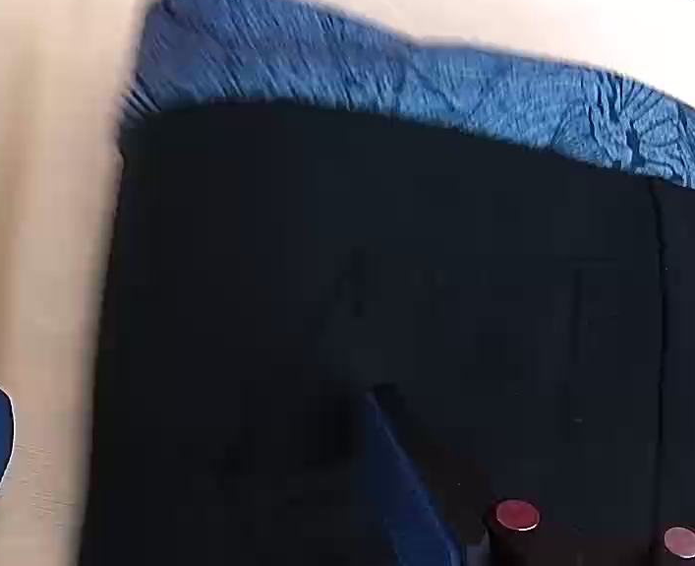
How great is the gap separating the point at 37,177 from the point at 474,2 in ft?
0.586

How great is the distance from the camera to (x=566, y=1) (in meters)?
0.248

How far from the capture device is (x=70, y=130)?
0.514 ft

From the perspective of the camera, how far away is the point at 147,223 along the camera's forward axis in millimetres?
126

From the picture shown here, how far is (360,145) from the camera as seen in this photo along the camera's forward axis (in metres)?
0.143

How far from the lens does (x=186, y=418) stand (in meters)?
0.120

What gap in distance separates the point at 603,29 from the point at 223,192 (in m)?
0.222

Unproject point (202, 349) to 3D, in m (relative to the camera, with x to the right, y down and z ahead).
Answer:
(-0.029, 0.014, 0.123)

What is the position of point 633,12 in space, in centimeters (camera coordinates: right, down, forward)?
(15.7, -13.1, 27.0)

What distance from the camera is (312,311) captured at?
13.1cm

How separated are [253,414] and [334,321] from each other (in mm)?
27

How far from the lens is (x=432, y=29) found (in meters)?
0.215

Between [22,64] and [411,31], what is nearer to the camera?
[22,64]

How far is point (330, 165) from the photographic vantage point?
139mm

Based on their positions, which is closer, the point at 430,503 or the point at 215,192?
the point at 430,503

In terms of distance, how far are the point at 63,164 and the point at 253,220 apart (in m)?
0.066
